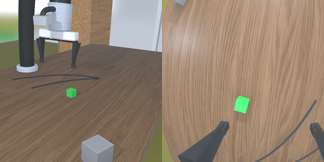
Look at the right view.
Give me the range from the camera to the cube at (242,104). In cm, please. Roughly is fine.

approx. 21 cm

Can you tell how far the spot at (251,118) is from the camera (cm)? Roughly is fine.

approx. 24 cm

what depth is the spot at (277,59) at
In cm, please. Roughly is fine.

approx. 21 cm

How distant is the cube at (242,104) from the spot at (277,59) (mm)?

approx. 104 mm

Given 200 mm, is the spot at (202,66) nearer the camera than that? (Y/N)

N

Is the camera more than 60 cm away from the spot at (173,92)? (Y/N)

N

